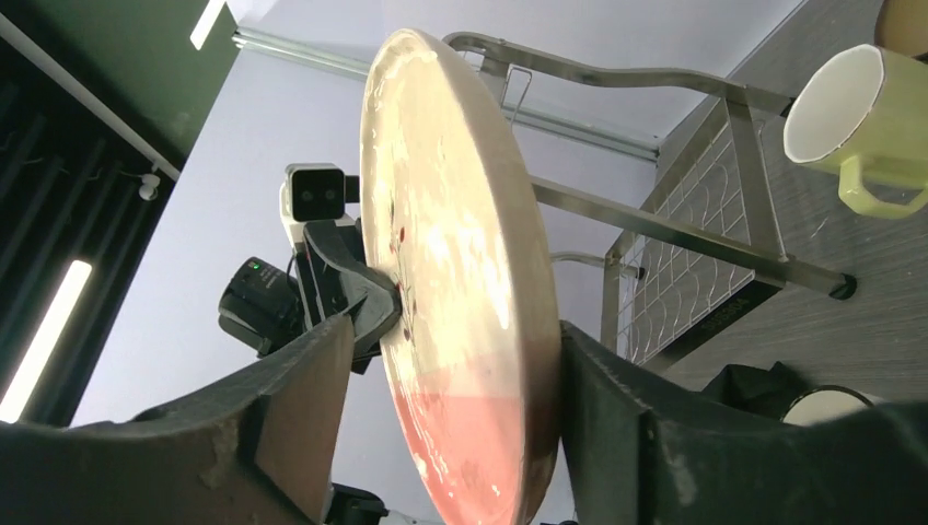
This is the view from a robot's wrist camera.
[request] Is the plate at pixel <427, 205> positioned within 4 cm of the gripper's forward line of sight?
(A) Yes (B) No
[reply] A
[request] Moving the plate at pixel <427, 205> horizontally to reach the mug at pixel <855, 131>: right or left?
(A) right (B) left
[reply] A
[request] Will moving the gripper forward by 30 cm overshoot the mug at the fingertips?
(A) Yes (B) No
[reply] A
